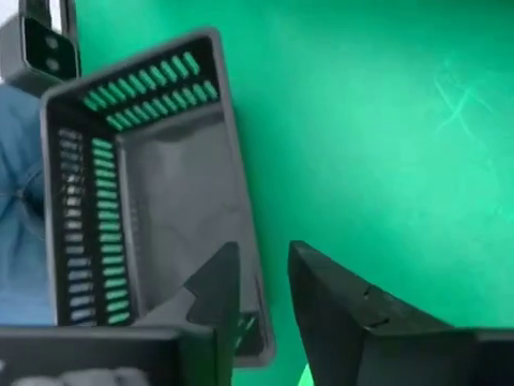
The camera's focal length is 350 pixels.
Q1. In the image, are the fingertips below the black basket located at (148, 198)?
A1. Yes.

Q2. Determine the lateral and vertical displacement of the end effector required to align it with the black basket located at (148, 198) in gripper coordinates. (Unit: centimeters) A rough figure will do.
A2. 6 cm left, 3 cm down.

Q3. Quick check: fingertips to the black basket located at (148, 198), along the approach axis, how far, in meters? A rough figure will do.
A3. About 0.12 m.

